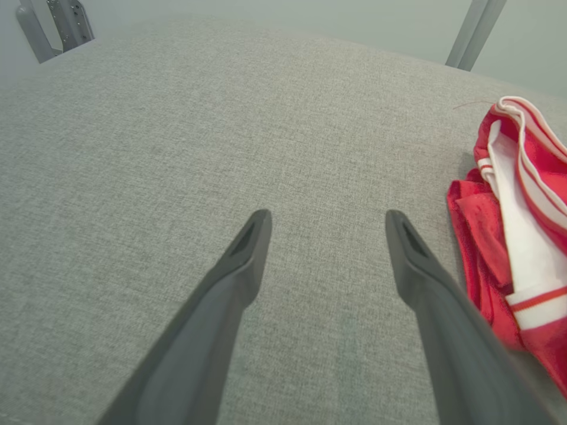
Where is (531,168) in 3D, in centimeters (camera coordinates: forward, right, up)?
(14.4, 14.2, 2.5)

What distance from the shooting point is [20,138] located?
209 mm

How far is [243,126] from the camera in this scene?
220mm

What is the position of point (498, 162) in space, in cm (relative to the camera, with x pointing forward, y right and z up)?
(16.4, 13.6, 3.2)

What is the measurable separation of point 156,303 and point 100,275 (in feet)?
0.108

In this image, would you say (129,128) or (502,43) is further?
(502,43)

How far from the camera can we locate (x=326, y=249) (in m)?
0.161

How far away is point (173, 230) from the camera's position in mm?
166

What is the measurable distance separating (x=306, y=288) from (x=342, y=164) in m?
0.094

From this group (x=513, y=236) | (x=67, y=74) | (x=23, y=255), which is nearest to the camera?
(x=513, y=236)

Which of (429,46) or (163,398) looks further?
(429,46)

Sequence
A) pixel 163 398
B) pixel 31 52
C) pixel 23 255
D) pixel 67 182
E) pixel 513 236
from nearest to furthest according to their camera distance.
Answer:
1. pixel 163 398
2. pixel 513 236
3. pixel 23 255
4. pixel 67 182
5. pixel 31 52

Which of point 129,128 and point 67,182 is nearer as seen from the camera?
point 67,182

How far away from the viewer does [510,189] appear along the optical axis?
15.2 cm

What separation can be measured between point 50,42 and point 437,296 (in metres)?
1.094

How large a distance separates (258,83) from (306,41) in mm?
142

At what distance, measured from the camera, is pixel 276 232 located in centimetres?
16.6

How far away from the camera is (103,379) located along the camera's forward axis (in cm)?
13.0

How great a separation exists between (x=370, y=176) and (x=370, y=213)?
32 millimetres

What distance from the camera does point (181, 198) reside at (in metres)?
0.179

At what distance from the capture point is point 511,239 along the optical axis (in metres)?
0.137

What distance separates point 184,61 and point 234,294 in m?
0.284

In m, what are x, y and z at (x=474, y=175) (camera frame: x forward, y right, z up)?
(0.181, 0.131, 0.026)
